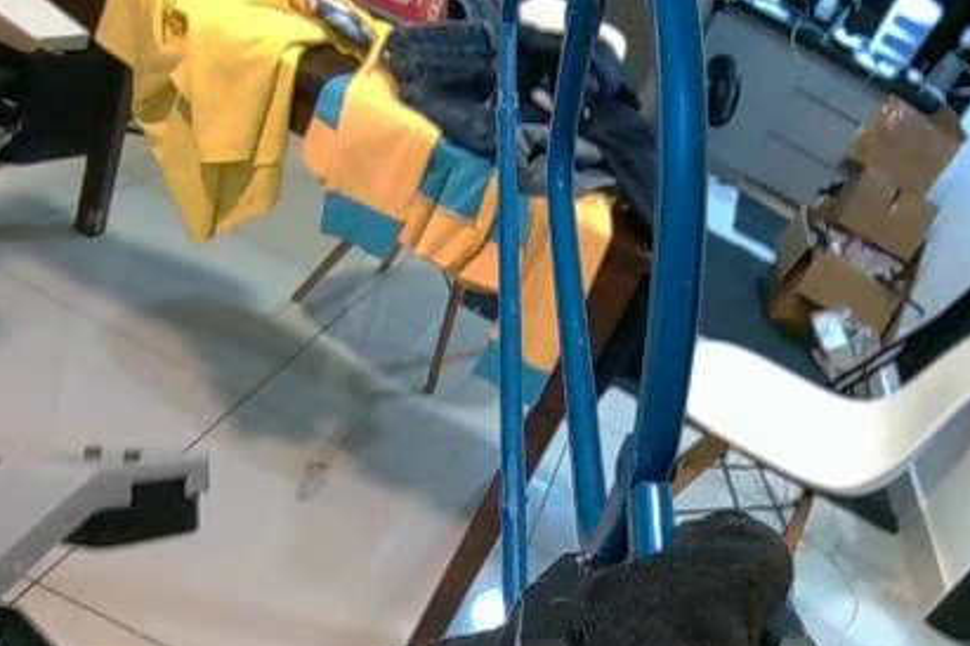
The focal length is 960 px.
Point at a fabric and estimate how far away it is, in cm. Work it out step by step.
Pixel: (211, 38)
Endpoints: (137, 117), (327, 27)
Size in the image = √((327 - 137)² + (117 - 27)²) = 210 px
Real size ≈ 21.9 cm
Distance from the camera = focal length · real size / size in the image = 960 · 21.9 / 210 = 100.1 cm
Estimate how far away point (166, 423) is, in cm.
145.4
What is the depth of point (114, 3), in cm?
94.2
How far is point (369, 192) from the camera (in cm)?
95.2
